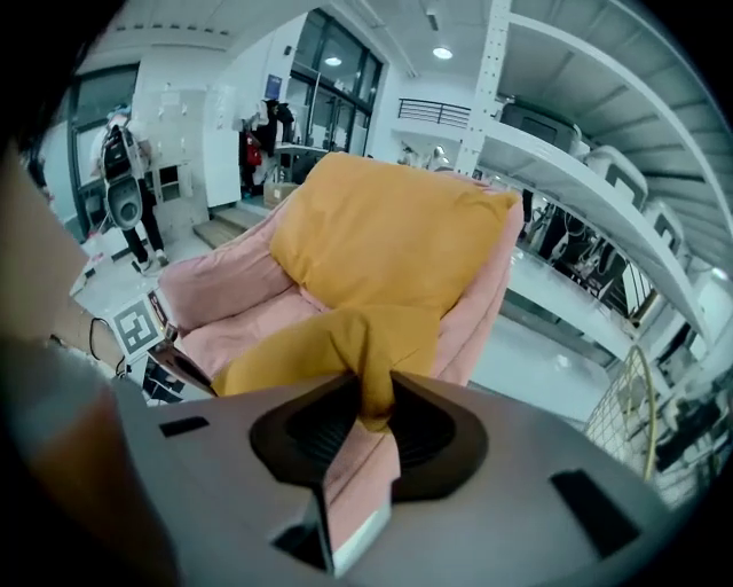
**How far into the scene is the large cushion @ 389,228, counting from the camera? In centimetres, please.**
26.8 cm

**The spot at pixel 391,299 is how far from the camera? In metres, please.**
0.256 m

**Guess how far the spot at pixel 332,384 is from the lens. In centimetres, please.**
8.3 cm

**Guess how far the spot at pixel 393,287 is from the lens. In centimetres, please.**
25.5 cm

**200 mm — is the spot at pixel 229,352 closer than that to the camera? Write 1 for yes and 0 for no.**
0

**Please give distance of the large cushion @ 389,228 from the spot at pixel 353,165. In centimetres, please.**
21.0 cm

